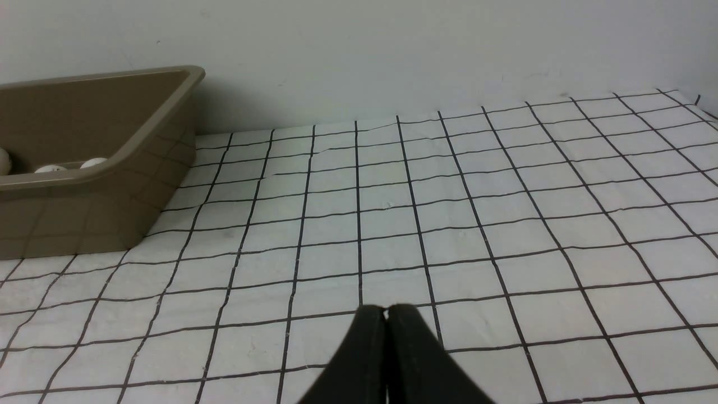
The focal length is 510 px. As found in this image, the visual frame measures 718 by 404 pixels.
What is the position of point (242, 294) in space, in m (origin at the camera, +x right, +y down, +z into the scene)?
(-0.092, 0.060, 0.367)

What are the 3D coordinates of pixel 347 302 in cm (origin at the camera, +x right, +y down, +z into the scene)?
(-1.5, 6.3, 34.9)

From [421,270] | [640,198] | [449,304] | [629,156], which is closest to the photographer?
[449,304]

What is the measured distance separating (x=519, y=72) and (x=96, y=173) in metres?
0.429

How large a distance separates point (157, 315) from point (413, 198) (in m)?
0.222

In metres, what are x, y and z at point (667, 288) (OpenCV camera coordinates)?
(0.191, 0.049, 0.328)

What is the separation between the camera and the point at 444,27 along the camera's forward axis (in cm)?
53.4

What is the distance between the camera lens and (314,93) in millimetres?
577

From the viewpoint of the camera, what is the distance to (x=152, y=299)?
374 millimetres

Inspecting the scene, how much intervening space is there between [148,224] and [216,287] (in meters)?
0.112

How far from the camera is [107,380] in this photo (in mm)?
315

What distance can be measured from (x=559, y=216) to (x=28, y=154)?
56.4cm

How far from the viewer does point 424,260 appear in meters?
0.376

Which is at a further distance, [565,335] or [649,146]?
[649,146]

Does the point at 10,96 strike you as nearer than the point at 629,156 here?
No

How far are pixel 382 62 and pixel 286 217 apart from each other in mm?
219

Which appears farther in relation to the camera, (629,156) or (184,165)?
(184,165)

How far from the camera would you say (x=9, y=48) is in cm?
55.1

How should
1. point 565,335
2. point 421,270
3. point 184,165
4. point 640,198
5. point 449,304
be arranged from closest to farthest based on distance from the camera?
point 565,335
point 449,304
point 421,270
point 640,198
point 184,165

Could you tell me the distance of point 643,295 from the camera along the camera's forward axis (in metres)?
0.325

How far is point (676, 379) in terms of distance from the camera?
275mm

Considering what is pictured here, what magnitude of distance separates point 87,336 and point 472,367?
0.850 ft

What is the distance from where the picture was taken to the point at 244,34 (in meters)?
0.540
